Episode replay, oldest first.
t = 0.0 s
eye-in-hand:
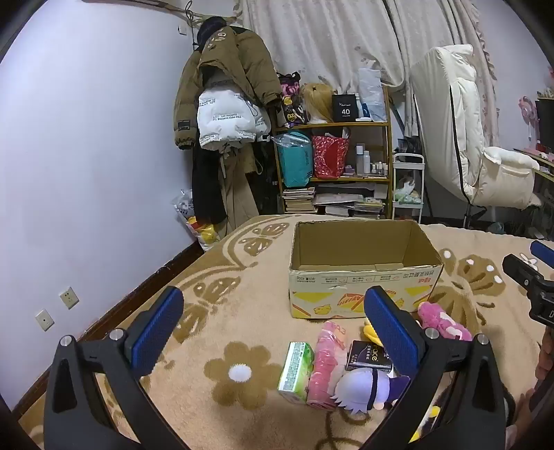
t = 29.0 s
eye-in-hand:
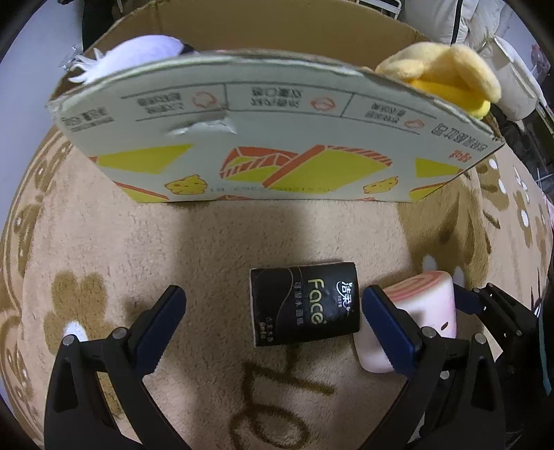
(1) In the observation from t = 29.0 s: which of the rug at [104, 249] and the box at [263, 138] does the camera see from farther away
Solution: the rug
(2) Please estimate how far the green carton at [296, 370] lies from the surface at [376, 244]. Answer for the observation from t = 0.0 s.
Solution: 29.5 cm
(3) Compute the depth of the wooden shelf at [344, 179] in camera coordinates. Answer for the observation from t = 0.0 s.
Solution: 119.0 cm
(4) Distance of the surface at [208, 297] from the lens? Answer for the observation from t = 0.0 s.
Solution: 41.7 cm
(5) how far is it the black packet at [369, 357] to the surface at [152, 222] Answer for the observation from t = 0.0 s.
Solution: 124.4 cm
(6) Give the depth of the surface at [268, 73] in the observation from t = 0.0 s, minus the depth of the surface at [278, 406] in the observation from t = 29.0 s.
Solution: 79.1 cm
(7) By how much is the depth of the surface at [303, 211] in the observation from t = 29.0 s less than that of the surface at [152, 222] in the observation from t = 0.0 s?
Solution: 96.7 cm
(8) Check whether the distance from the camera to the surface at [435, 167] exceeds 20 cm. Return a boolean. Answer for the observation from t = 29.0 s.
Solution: false
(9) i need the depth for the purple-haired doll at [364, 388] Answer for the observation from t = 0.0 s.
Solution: 17.3 cm
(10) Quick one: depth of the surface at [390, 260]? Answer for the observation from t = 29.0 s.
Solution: 14.9 cm
